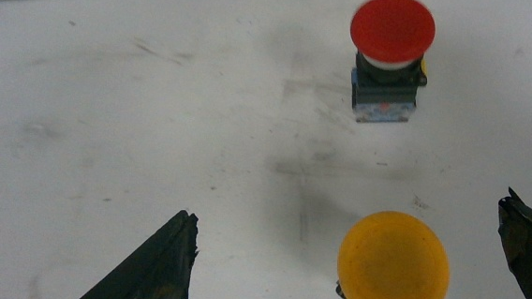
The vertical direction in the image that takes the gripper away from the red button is down.
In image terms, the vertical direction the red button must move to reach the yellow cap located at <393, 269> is down.
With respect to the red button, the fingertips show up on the left side of the frame.
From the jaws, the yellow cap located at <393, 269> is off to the right as seen in the photo.
